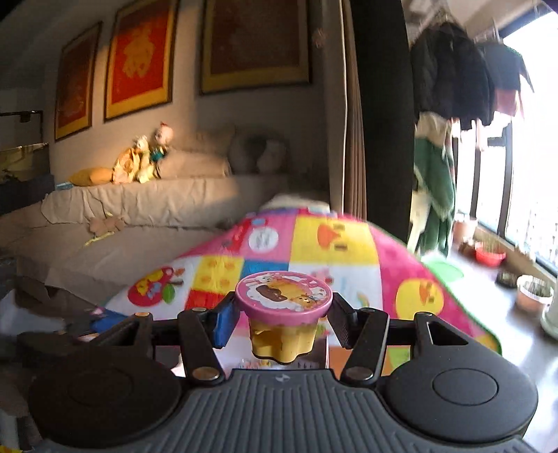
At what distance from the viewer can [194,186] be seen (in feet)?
4.344

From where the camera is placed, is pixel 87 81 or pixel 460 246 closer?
pixel 87 81

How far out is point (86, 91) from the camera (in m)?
1.494

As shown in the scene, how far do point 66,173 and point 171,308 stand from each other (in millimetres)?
2312

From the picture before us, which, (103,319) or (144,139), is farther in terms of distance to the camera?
(144,139)

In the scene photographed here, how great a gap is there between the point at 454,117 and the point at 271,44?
4.020 feet

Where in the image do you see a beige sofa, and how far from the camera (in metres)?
[157,201], 1.381 metres

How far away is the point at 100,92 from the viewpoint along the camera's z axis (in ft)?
4.876

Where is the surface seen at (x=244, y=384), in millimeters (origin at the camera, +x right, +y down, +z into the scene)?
(-9, 35, 53)

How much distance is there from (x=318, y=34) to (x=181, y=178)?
3.331ft

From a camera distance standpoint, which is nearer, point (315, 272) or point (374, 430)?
point (374, 430)

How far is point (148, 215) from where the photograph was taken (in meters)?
1.409

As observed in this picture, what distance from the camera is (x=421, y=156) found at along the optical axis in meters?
1.249

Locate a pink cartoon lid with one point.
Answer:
(283, 296)

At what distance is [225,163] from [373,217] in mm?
793

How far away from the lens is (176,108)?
1435mm

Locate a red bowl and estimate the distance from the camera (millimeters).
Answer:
[490, 255], 1750 millimeters

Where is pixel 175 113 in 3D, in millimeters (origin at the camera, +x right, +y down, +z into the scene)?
(-686, -786, 1444)

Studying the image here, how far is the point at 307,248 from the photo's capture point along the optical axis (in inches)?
23.32

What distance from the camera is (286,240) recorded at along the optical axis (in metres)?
0.618

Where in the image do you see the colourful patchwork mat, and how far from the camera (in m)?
(335,243), 0.600 m
